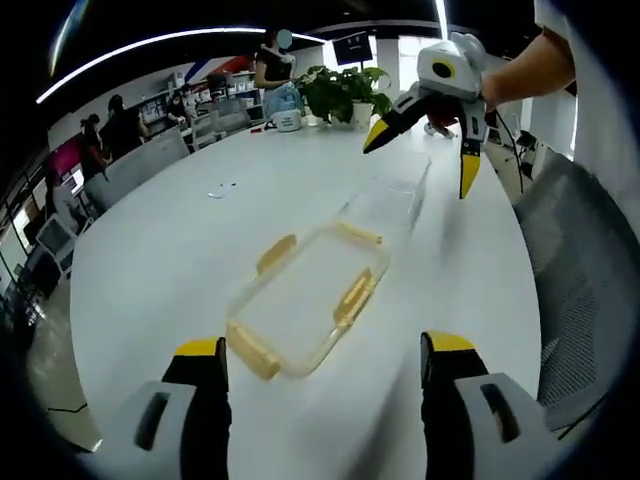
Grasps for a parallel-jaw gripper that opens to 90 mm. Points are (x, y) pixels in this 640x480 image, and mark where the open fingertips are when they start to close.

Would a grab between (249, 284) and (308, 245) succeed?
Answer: Yes

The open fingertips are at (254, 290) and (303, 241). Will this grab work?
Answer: Yes

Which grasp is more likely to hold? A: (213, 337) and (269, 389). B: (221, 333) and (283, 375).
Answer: B

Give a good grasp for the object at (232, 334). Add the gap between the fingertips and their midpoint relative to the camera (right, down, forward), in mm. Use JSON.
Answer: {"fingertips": [[224, 323], [288, 378]], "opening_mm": 88, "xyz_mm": [-65, 100, 166]}

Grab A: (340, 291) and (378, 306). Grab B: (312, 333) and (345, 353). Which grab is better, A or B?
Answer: A

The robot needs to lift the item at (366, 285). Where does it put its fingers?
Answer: [[342, 293], [373, 308]]

